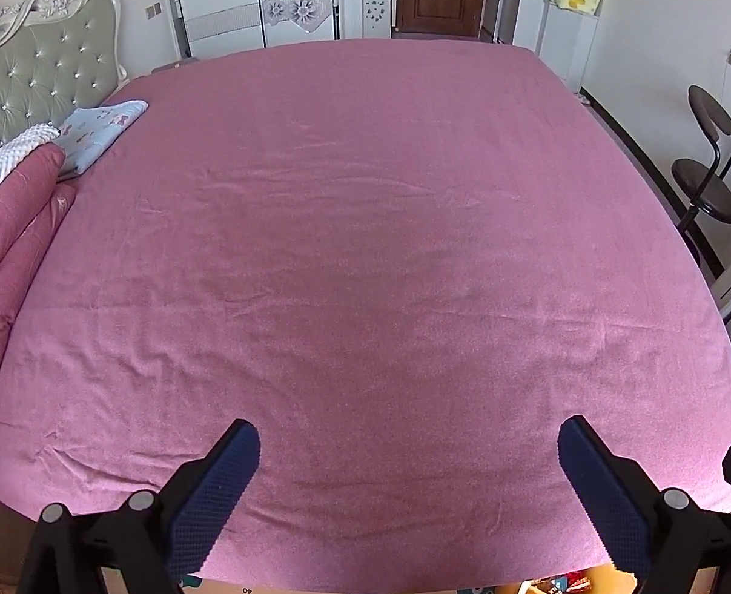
closer: the spot at column 392, row 265 or the spot at column 241, row 560: The spot at column 241, row 560.
real distance the spot at column 705, row 377 to the spot at column 292, row 532: 660 mm.
real distance the spot at column 142, row 348 to the spot at column 241, row 560: 374 mm.
how much farther the spot at column 132, row 372 is than the spot at column 292, row 532: 156 mm.
